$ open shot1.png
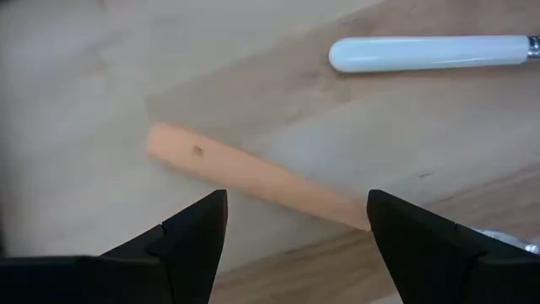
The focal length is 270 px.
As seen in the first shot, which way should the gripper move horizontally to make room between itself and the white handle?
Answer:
left
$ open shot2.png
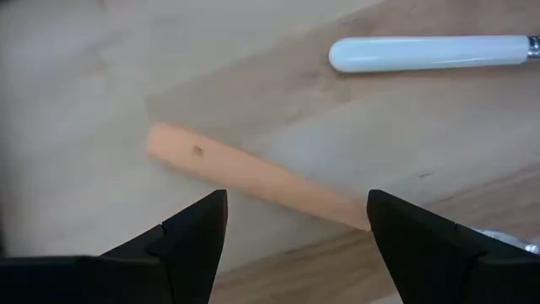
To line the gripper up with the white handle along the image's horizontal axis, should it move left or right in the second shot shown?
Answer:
right
